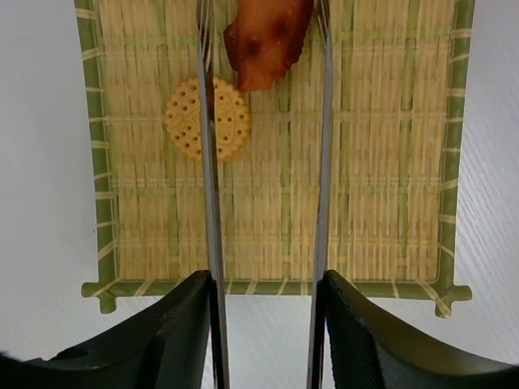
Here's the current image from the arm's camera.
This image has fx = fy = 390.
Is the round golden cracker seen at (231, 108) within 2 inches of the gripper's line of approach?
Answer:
yep
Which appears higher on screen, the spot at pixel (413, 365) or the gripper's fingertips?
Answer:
The gripper's fingertips are higher in the image.
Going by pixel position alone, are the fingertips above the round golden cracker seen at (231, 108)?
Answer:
Nope.
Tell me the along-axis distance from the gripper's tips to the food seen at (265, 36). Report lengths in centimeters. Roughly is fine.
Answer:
Estimated 12 centimeters.
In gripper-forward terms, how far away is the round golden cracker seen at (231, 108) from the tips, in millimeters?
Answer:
It's 108 millimeters.
